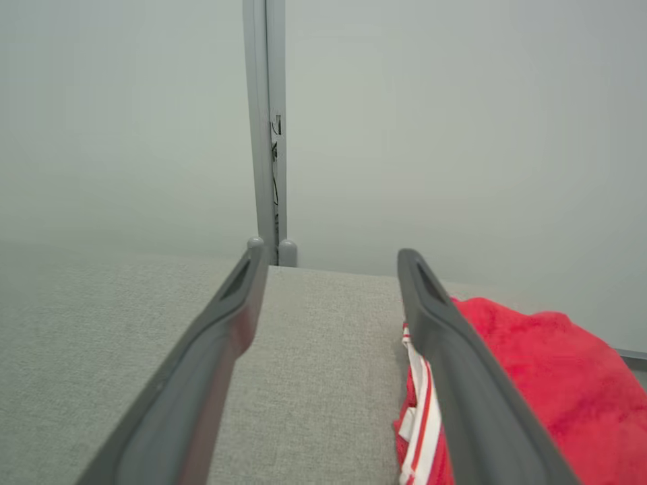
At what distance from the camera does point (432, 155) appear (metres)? Approximately 0.586 m
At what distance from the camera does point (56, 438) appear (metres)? Approximately 0.226 m
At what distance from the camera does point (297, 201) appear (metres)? Approximately 0.674 m
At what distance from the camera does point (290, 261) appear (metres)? Approximately 0.733 m
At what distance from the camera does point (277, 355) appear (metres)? Approximately 0.299 m
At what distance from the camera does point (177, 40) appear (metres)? Approximately 0.559 m
